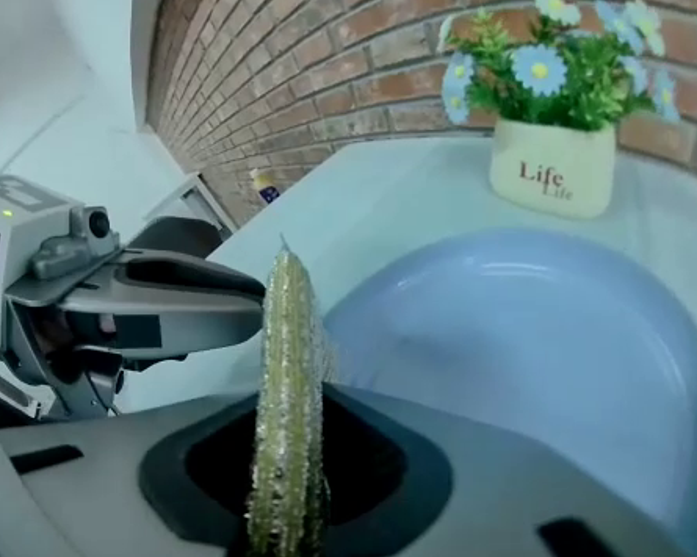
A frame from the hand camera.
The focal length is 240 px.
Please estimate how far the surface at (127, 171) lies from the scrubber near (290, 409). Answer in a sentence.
distance from the surface at (127, 171) to the scrubber near (290, 409) is roughly 288.0 cm
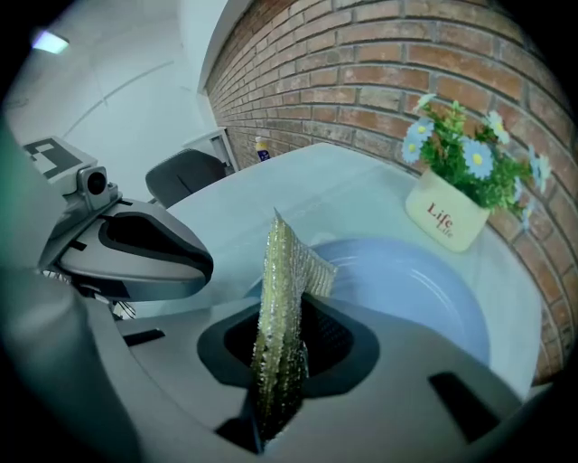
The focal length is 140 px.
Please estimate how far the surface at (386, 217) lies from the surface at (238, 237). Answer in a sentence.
distance from the surface at (386, 217) to the surface at (238, 237) is roughly 21.7 cm
